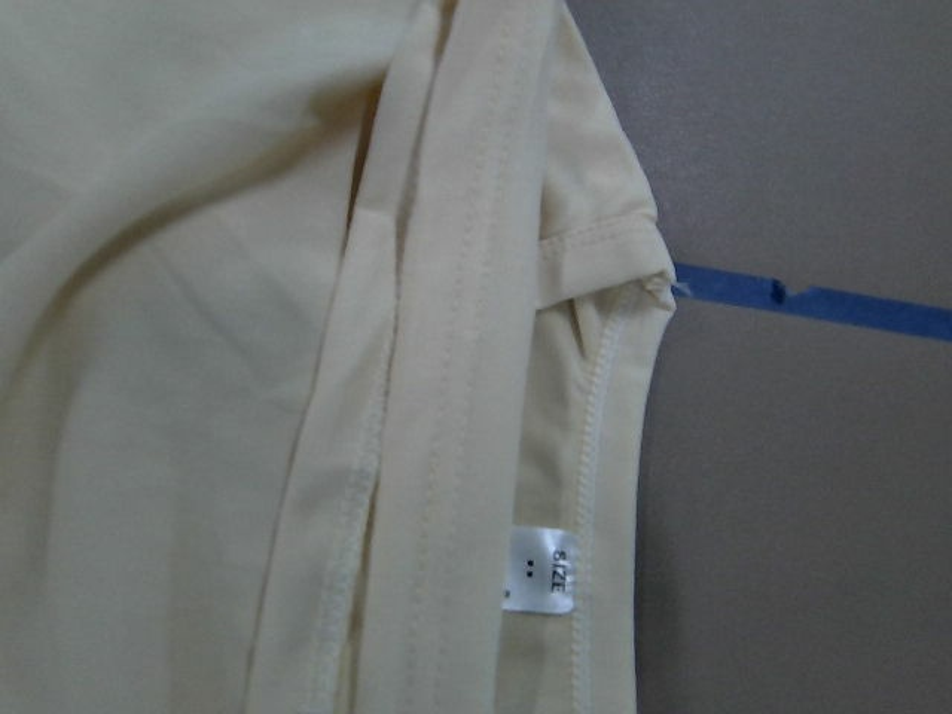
Can you tell how far the small white neck label is from the camera? (in centimeters) Round it. Tell me briefly.
=> Around 17cm.
The fabric at pixel (338, 274) from the small white neck label at pixel (540, 579), distance? (in centimeters) Round it. Tell me briefly.
=> They're about 9cm apart.
Depth to the fabric, please. (in centimeters) Round it. Tell me briefly.
=> Somewhere near 17cm.
